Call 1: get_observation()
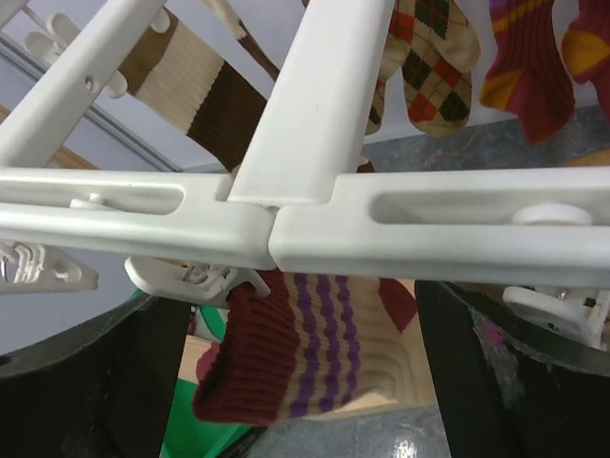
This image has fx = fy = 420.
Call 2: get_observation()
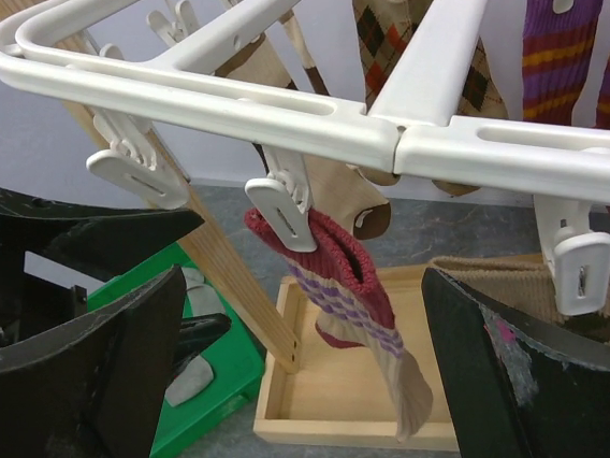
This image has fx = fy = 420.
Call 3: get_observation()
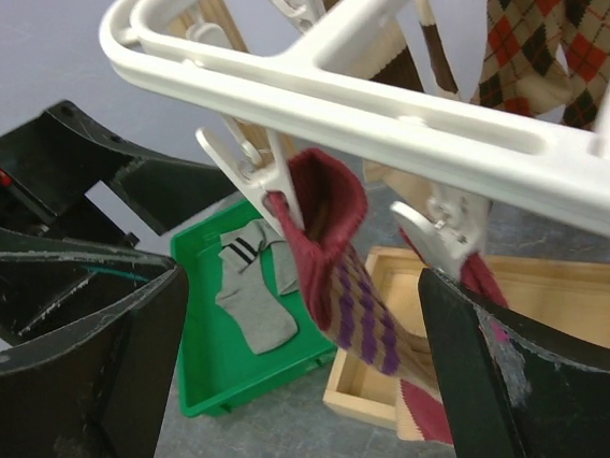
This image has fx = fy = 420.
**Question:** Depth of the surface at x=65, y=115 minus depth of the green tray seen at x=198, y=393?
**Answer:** around -14.6 in

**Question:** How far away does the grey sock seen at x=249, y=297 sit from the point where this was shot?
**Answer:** around 28.7 in

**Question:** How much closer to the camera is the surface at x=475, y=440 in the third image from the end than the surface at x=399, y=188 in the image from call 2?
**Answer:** 26.7 in

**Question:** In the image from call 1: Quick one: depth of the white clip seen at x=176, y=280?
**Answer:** around 4.5 in

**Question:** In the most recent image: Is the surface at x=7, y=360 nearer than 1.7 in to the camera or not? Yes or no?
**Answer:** no

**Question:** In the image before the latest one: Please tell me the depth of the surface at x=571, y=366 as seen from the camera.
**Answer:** around 2.6 in

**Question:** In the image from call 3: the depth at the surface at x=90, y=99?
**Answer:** around 29.5 in

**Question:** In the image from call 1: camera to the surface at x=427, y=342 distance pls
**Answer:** around 5.3 in

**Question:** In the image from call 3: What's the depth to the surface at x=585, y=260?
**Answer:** around 22.0 in

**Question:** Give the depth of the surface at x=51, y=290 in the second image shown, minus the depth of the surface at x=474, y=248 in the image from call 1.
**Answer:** 6.9 in

